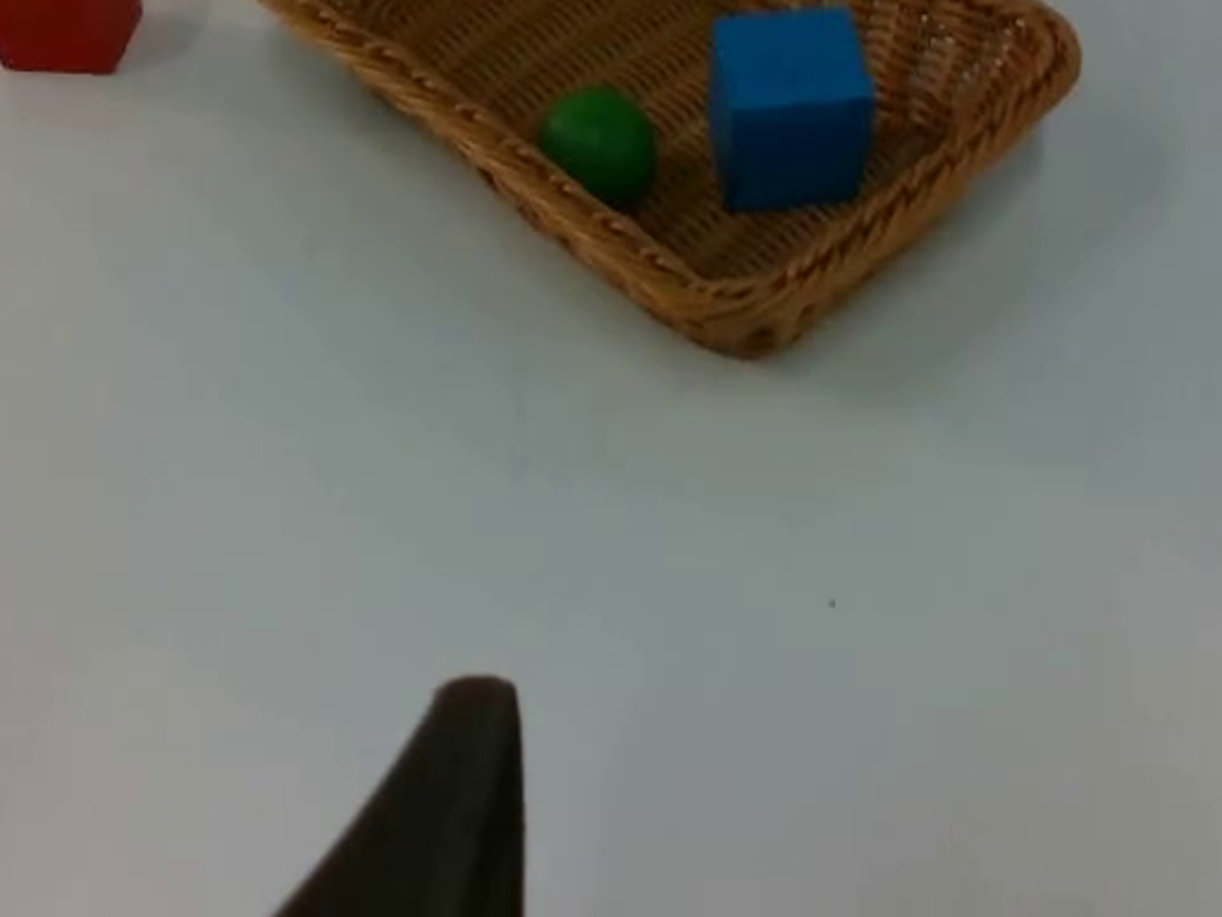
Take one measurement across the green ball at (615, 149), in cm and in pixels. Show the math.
True size ≈ 4.5 cm
Edge pixels: (557, 101), (652, 180)
Size in the image = √((652 - 557)² + (180 - 101)²) = 124 px
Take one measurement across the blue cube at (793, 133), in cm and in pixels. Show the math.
True size ≈ 6.8 cm
Edge pixels: (782, 13), (800, 203)
Size in the image = √((800 - 782)² + (203 - 13)²) = 191 px
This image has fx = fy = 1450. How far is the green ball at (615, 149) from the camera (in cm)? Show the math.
Depth = focal length · true size / size in the image = 1450 · 4.5 / 124 = 52.6 cm
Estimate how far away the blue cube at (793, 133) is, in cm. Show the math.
Depth = focal length · true size / size in the image = 1450 · 6.8 / 191 = 51.6 cm
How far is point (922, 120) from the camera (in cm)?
56.7
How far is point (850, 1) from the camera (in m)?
0.57
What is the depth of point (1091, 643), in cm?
43.9
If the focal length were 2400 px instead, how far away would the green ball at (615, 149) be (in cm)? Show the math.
Depth = focal length · true size / size in the image = 2400 · 4.5 / 124 = 87.1 cm
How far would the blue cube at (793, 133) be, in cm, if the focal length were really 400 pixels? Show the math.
Depth = focal length · true size / size in the image = 400 · 6.8 / 191 = 14.2 cm
